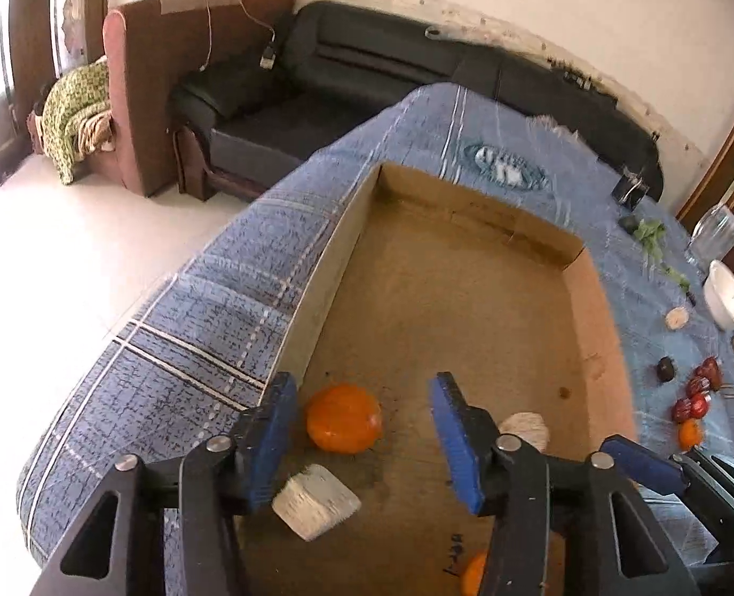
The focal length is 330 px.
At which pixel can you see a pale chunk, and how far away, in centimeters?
(316, 500), 10.3 centimeters

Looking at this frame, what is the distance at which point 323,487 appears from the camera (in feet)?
0.359

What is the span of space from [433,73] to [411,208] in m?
1.184

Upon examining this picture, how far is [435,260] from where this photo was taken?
237 mm

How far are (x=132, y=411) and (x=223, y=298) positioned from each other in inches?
3.26

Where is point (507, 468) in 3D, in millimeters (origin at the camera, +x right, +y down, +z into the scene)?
(34, 41, 67)

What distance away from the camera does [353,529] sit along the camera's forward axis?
4.74 inches

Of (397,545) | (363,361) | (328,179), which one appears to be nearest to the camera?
(397,545)

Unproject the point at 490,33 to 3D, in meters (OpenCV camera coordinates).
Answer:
(0.510, -1.083, 0.950)

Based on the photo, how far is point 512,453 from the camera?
71mm

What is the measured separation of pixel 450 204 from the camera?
261 mm

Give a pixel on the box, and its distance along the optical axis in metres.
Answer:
[472, 275], 0.236 metres

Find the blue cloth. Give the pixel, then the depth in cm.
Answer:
[195,340], 15.6 cm

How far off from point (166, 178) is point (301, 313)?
1515 millimetres

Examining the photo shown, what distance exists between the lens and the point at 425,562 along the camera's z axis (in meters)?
0.115

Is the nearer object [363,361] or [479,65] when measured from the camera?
[363,361]

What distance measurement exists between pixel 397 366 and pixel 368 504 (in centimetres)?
7.6

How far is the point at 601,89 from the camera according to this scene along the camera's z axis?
0.963 metres

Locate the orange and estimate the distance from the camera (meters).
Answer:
[343,418], 0.131 meters

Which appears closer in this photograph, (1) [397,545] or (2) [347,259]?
(1) [397,545]

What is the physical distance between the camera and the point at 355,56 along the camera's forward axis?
44.44 inches
